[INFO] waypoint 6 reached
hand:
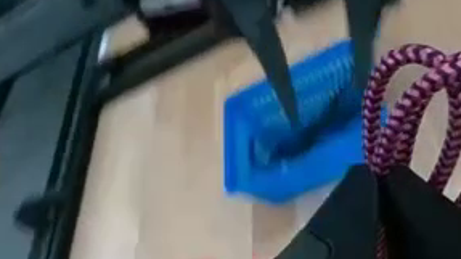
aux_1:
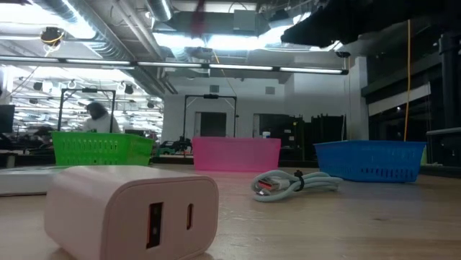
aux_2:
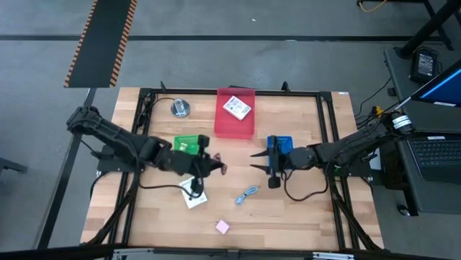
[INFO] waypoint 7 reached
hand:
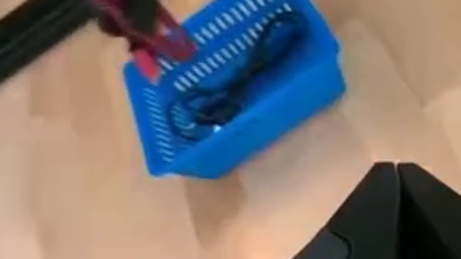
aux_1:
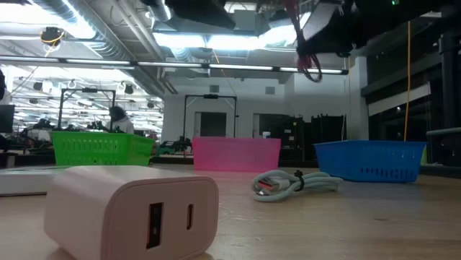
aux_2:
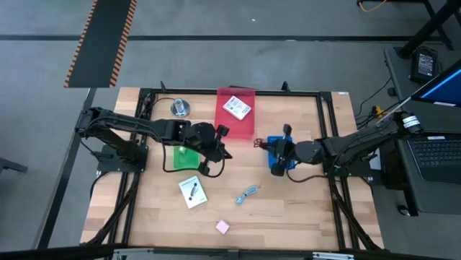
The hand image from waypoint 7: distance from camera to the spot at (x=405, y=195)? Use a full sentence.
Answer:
The spot at (x=405, y=195) has a depth from the camera of 8.6cm.
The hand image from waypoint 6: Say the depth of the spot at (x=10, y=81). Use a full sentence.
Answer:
The distance between the camera and the spot at (x=10, y=81) comes out to 337.0cm.
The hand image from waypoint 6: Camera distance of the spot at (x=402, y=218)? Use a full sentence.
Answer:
From where the picture was taken, the spot at (x=402, y=218) is about 8.2cm away.
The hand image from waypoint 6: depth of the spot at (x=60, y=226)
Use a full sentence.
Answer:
From the lens, the spot at (x=60, y=226) is about 65.2cm away.
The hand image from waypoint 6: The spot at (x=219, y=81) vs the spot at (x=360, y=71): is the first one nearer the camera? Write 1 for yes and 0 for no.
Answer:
0
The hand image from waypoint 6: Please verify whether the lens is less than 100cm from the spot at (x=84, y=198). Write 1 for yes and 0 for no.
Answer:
1
